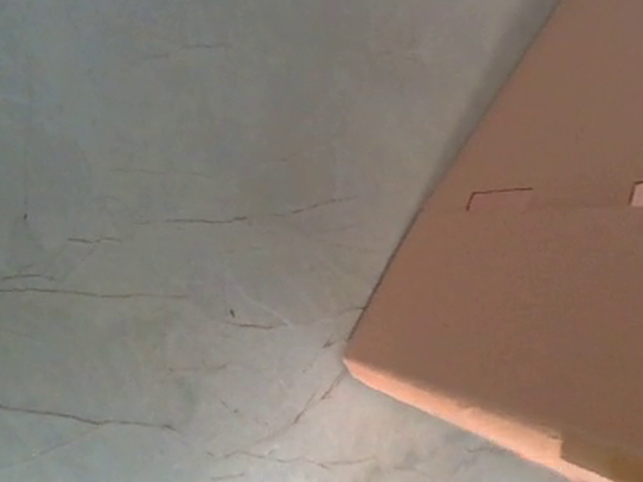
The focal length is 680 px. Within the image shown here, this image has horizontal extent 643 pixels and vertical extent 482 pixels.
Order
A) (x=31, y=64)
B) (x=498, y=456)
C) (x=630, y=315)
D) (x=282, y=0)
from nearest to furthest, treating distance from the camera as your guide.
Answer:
(x=630, y=315) < (x=31, y=64) < (x=282, y=0) < (x=498, y=456)

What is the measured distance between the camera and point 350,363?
0.508 ft

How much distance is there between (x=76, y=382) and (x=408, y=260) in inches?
2.94

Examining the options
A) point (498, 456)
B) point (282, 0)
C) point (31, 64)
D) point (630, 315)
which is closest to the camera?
point (630, 315)

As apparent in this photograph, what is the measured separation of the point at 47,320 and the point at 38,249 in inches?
0.51

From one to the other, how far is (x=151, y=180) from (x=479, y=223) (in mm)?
68

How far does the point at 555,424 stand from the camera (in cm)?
9.9

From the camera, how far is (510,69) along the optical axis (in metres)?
0.178

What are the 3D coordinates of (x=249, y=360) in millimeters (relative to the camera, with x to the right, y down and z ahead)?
(-15, 26, 147)

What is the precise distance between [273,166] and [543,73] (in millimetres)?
70

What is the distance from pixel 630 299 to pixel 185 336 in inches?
3.37

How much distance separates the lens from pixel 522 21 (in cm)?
17.9

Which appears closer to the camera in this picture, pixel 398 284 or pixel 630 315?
pixel 630 315

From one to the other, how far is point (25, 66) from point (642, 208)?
108 millimetres

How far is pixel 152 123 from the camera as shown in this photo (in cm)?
13.5

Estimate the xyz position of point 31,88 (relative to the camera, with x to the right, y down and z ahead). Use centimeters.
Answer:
(-5.0, -2.6, 12.5)

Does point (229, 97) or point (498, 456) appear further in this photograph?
point (498, 456)

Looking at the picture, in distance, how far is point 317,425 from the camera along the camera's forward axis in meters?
0.157

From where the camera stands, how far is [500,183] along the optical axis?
5.80 inches

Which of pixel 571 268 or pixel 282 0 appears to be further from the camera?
pixel 282 0

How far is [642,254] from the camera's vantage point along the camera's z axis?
0.340 ft

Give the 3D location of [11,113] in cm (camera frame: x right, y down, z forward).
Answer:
(-5.3, -2.2, 12.3)

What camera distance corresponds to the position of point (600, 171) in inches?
4.87
